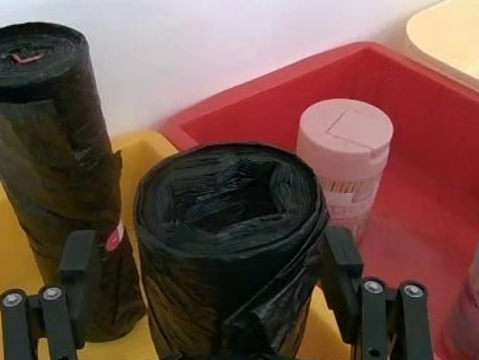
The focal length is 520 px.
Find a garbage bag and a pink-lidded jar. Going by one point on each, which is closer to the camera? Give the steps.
Garbage bag: at (28, 87), depth ≈ 17.0 cm
Pink-lidded jar: at (345, 134), depth ≈ 28.0 cm
Comparison: 17.0 < 28.0
Closer: garbage bag
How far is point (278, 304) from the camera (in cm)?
14.2
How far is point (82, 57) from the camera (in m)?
0.181
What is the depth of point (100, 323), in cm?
26.6
